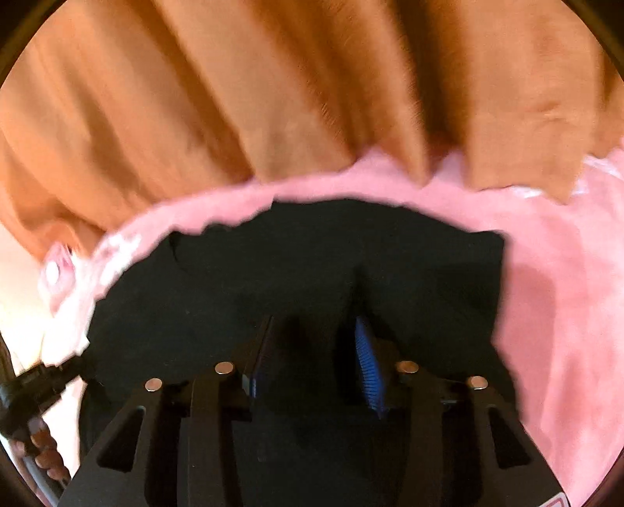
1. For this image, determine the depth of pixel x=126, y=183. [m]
0.275 m
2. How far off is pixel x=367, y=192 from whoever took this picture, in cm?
20.3 cm
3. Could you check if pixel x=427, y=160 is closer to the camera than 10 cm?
no
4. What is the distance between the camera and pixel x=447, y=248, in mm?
144 mm
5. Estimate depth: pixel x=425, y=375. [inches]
2.8 in
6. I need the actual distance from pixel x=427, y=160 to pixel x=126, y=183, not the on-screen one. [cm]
40.1 cm
